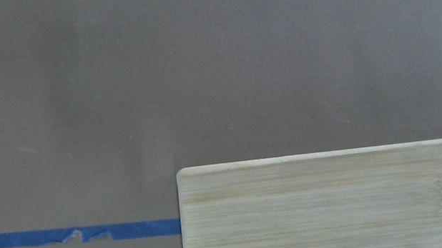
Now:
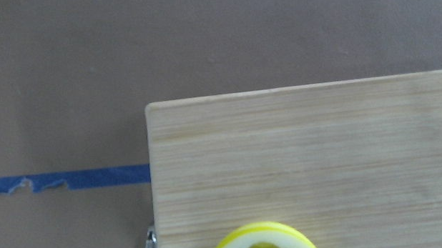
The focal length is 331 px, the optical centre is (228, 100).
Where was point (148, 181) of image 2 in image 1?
[178, 235]
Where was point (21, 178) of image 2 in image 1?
[72, 230]
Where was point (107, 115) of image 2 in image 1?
[143, 176]
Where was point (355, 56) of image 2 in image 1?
[356, 125]
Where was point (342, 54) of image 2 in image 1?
[344, 123]
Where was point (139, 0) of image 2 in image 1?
[169, 77]
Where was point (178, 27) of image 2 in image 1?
[202, 100]
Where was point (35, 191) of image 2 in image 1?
[84, 241]
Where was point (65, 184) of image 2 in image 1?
[109, 235]
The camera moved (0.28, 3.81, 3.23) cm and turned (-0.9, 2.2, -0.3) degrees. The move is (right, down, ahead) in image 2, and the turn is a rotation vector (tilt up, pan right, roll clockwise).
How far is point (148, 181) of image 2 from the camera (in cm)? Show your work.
Match in image 1: (178, 235)
Lens distortion: small
Without the rotation = (178, 235) rotated by (0.9, -2.2, 0.3) degrees = (165, 230)
Shift in y = 230 − 181 = 49 px
Pixels from centre = 230 − 100 = 130 px
Depth = (focal length × move down − pixels from centre × move ahead) / shift = (331 × 3.81 − 130 × 3.23) / 49 = (1261.11 − 419.9) / 49 = 841.21 / 49 = 17.2 cm
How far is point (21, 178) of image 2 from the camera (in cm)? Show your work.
Match in image 1: (72, 230)
Lens distortion: small
Without the rotation = (72, 230) rotated by (0.9, -2.2, 0.3) degrees = (57, 226)
Shift in y = 226 − 178 = 48 px
Pixels from centre = 226 − 100 = 126 px
Depth = (focal length × move down − pixels from centre × move ahead) / shift = (331 × 3.81 − 126 × 3.23) / 48 = (1261.11 − 406.98) / 48 = 854.13 / 48 = 17.8 cm
